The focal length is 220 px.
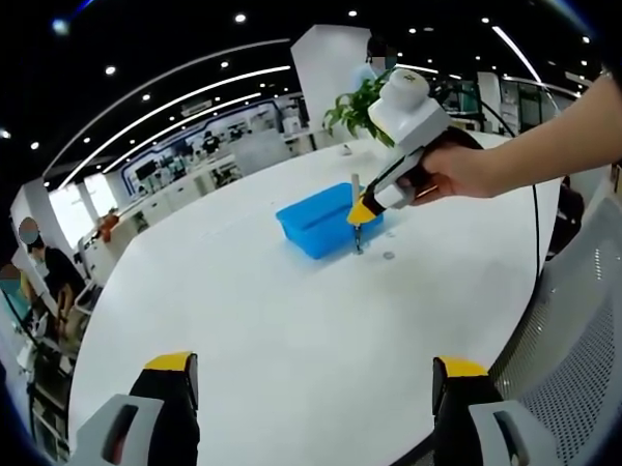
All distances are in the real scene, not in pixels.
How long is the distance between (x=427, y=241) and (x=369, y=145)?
34.49 inches

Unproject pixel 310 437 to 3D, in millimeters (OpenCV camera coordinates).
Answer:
(-2, 170, 122)

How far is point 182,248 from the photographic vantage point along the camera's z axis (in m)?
0.528

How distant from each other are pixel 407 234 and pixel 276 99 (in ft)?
17.563

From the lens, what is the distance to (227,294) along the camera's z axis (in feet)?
1.034

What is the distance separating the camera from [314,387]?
166 mm

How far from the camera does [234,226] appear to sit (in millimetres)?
543

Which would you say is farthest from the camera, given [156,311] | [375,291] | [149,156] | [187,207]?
[149,156]

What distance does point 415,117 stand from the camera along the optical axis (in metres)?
0.166

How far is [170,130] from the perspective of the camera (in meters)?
4.146

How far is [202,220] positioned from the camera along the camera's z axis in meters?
0.679

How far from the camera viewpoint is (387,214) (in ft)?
1.300

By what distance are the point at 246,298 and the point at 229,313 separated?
3.3 centimetres

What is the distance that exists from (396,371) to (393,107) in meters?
0.246

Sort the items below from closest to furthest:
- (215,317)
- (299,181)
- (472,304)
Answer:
(472,304)
(215,317)
(299,181)

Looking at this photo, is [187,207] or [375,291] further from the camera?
[187,207]

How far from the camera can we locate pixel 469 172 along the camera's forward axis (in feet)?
0.539

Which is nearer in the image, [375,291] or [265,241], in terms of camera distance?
[375,291]

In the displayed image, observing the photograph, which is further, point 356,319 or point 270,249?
point 270,249

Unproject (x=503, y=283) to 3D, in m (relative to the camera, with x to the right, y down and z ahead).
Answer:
(0.241, 0.057, 0.190)

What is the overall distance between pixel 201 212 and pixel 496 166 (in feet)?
2.813

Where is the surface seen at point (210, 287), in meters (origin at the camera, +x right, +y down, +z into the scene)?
(-0.174, 0.091, 0.341)

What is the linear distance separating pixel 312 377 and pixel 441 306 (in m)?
0.158
